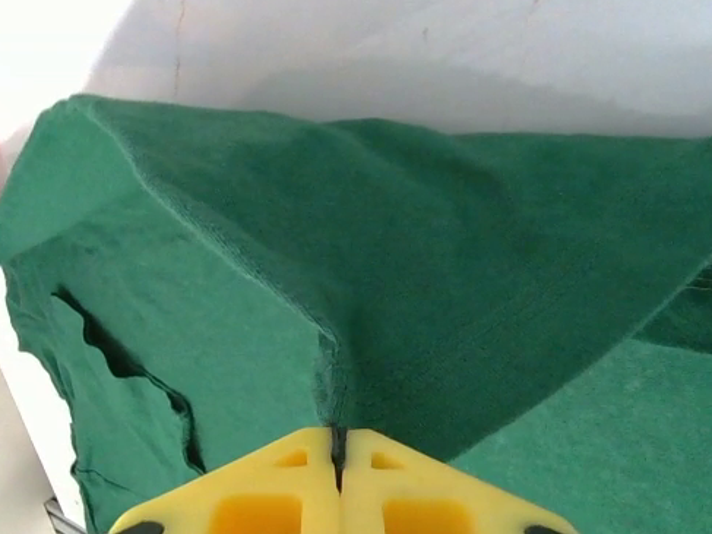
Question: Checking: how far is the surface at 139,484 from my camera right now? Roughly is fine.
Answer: 0.48 meters

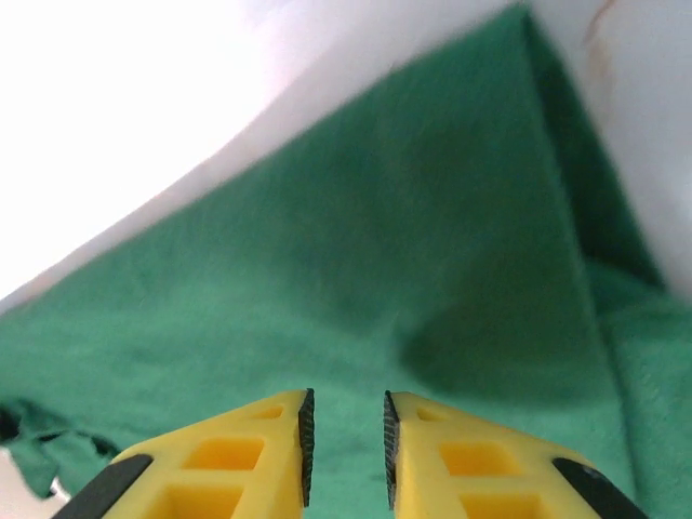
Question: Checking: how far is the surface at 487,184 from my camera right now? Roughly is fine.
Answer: 0.08 meters

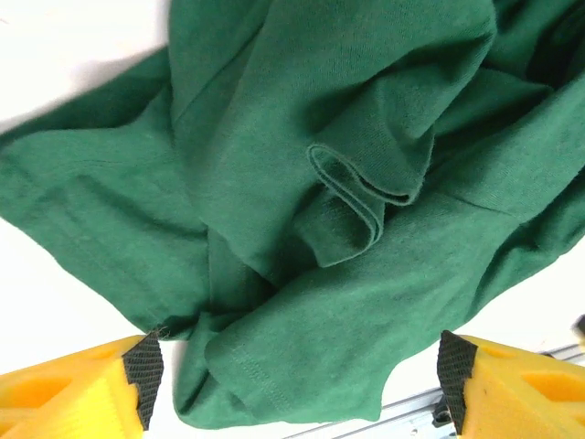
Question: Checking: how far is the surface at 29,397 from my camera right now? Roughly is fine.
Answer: 0.07 meters

